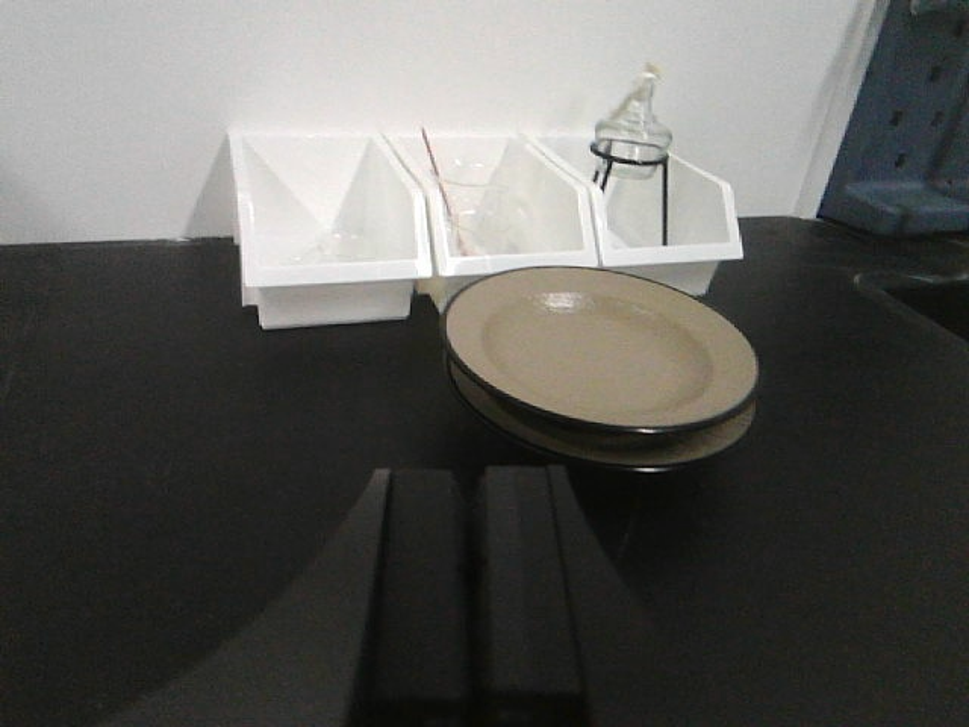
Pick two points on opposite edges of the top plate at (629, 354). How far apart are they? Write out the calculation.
Real span ≈ 21.8 cm
Endpoints: (443, 317), (757, 380)
Span in pixels = √((757 - 443)² + (380 - 317)²) = 320 px
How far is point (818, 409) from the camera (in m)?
0.61
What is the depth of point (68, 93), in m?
0.69
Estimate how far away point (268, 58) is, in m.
0.72
